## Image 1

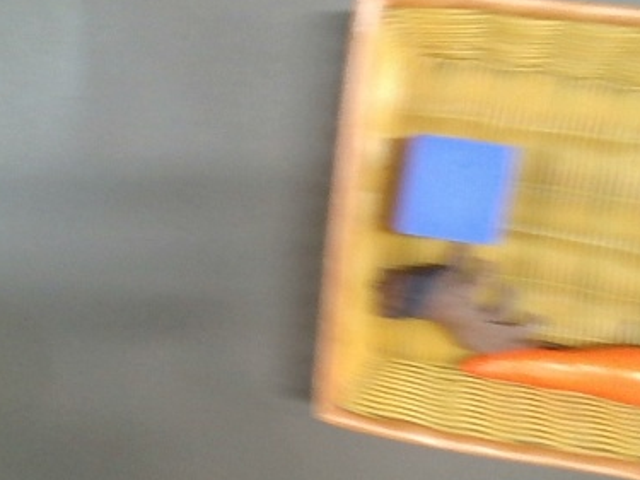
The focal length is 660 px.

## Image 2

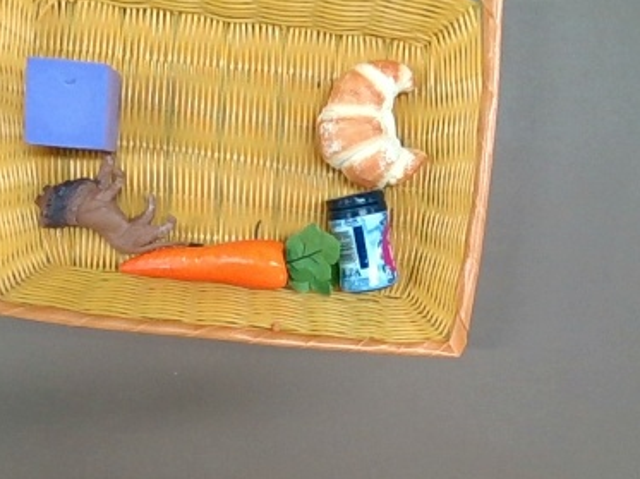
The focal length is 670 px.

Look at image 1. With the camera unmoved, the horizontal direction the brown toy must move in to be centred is left.
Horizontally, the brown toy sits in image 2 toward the left.
